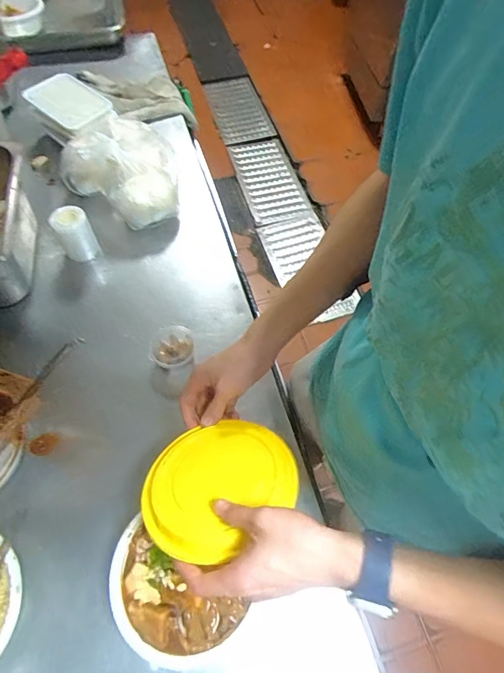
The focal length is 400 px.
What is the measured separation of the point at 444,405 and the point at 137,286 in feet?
1.88

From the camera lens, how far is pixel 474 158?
0.21 metres

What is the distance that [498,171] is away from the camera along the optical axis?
7.71 inches

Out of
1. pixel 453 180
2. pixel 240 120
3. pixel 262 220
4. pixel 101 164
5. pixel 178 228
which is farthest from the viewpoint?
pixel 240 120

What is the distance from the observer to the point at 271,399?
0.64m

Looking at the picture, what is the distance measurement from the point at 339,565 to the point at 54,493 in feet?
1.47

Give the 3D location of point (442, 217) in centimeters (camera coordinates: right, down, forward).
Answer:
(10.9, -6.9, 23.2)

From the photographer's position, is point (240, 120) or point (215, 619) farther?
point (240, 120)

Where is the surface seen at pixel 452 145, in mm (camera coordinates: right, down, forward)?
(109, -104, 220)

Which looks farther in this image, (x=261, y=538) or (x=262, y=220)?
(x=262, y=220)

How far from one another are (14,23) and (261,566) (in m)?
1.47

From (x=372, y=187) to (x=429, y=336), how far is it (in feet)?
0.75

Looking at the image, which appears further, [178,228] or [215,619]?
[178,228]

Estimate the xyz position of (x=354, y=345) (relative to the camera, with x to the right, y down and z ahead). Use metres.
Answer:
(0.103, 0.009, 0.406)

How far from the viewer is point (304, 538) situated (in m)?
0.32

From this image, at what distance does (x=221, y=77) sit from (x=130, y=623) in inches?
107.46

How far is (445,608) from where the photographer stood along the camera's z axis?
284 mm

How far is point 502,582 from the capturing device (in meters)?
0.28

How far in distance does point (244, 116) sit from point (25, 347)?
6.837 feet

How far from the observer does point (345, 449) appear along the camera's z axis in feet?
1.37

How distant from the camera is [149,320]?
687mm

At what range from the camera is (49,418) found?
2.084 feet

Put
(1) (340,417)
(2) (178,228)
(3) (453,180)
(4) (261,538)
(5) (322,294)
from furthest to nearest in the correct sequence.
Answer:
(2) (178,228) > (5) (322,294) > (1) (340,417) > (4) (261,538) > (3) (453,180)
